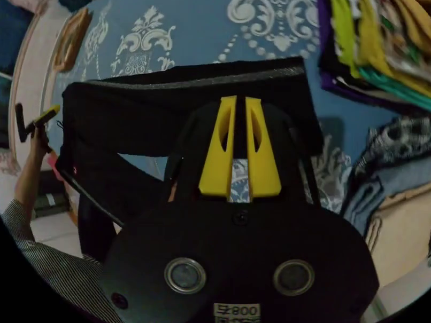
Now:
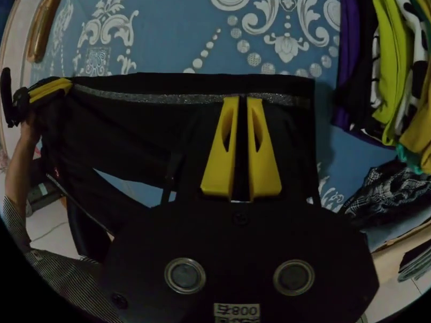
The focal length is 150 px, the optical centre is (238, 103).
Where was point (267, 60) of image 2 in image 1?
[269, 50]
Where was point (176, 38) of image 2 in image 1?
[206, 42]
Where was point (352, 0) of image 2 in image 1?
[322, 3]
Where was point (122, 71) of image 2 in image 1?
[162, 68]
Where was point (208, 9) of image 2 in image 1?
[227, 23]
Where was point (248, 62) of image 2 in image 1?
[257, 53]
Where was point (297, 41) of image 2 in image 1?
[289, 37]
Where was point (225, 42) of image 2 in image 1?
[241, 42]
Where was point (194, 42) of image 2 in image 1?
[218, 44]
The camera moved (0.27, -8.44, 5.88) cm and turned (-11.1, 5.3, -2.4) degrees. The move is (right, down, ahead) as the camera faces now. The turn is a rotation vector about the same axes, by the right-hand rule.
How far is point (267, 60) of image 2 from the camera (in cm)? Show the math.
Same point in image 1: (269, 50)
Lens distortion: small
Without the rotation = (269, 50) rotated by (11.1, -5.3, 2.4) degrees = (260, 17)
Shift in y = 17 - 60 = -43 px
Pixels from centre = 17 - 103 = -86 px
Depth = (focal length * move down - pixels from centre * move ahead) / shift = (150 * (-8.44) - (-86) * 5.88) / (-43) = (-1266 - (-505.68)) / (-43) = -760.32 / (-43) = 17.7 cm
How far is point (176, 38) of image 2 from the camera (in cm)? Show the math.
Same point in image 1: (206, 42)
Lens distortion: too large to triangulate
Depth ≈ 18.2 cm
